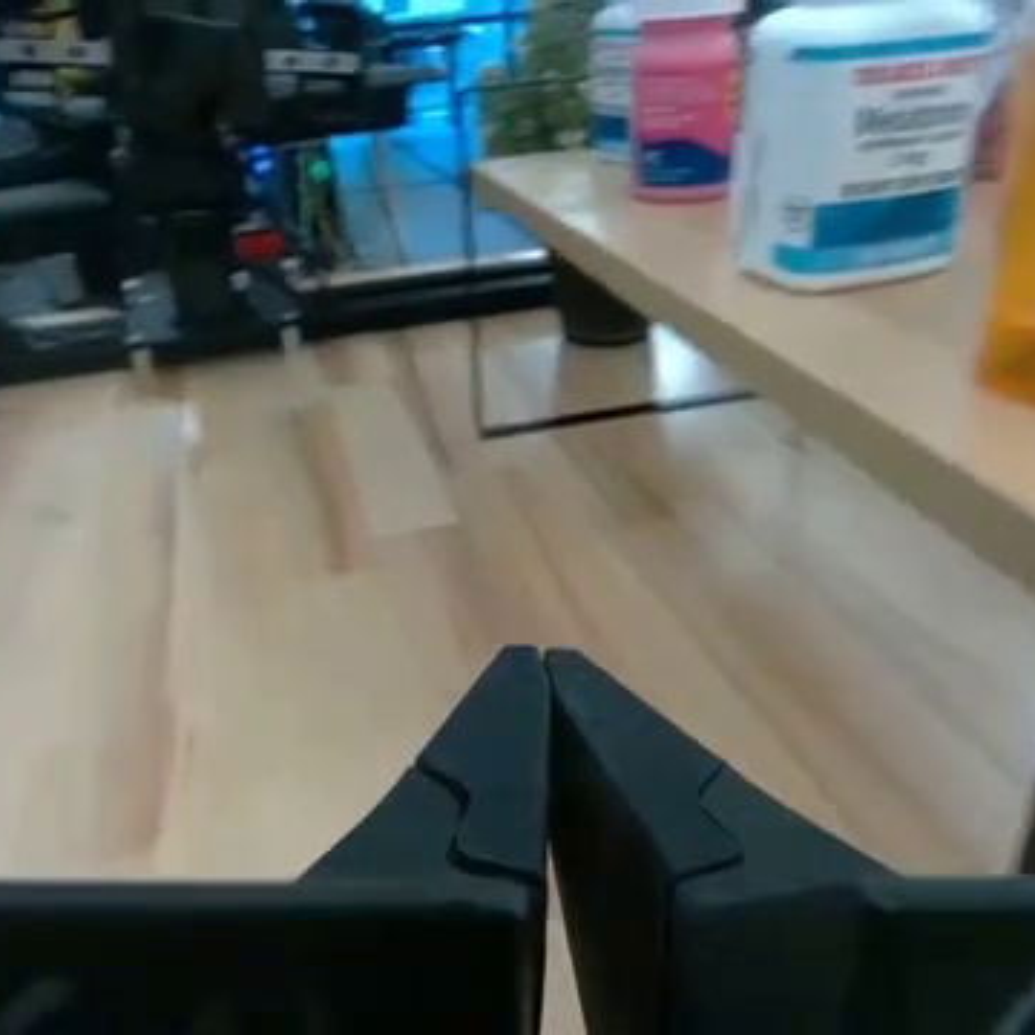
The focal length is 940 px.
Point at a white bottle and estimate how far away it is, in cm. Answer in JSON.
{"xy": [866, 67], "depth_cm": 20.7}
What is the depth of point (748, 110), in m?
0.23
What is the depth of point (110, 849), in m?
0.28
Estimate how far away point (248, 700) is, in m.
0.34
